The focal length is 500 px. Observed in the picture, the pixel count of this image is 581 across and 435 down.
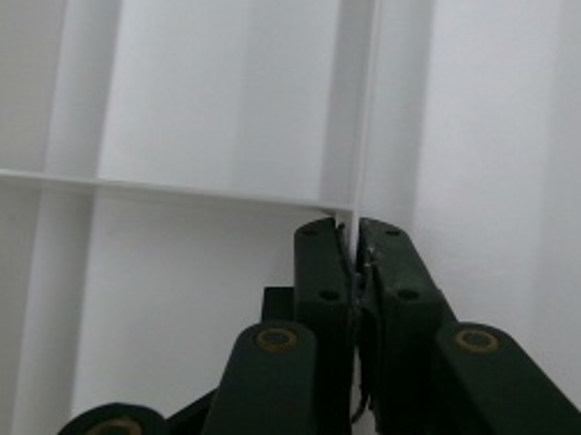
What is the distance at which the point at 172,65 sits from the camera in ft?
0.53

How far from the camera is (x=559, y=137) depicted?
14.7 centimetres

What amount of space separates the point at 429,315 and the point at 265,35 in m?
0.11

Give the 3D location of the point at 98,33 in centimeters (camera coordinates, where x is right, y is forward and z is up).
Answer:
(-6.2, 16.5, 5.9)

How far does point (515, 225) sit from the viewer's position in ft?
0.48

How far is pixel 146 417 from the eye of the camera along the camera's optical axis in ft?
0.20

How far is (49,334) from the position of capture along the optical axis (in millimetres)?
158

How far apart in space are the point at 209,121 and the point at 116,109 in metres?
0.03

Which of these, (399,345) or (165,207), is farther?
(165,207)

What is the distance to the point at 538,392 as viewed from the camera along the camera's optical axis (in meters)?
0.06

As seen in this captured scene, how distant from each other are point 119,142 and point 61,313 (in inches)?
2.25

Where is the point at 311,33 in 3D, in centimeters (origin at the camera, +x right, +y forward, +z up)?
(0.6, 15.5, 5.6)

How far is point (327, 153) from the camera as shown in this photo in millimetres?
151

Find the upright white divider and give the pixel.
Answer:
[371, 100]

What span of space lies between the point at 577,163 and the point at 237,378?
128 millimetres

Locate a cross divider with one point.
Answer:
(149,188)

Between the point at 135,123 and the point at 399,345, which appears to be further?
the point at 135,123

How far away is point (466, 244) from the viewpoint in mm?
146
